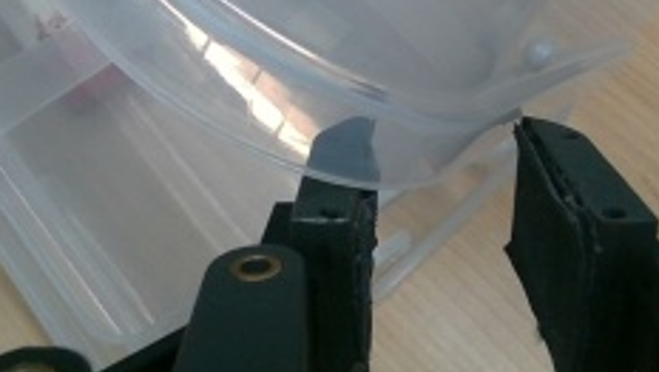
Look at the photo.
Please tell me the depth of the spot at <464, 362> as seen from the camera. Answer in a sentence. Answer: The depth at the spot at <464, 362> is 27.6 cm.
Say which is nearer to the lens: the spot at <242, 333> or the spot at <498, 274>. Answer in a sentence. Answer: Of the spot at <242, 333> and the spot at <498, 274>, the one in front from the camera's view is the spot at <242, 333>.
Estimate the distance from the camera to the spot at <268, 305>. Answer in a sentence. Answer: The image puts the spot at <268, 305> at a depth of 6.8 cm.
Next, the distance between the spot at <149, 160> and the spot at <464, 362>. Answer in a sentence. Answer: The spot at <149, 160> and the spot at <464, 362> are 17.1 cm apart.
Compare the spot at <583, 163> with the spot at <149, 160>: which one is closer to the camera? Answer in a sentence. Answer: Of the spot at <583, 163> and the spot at <149, 160>, the lower depth value goes to the spot at <583, 163>.
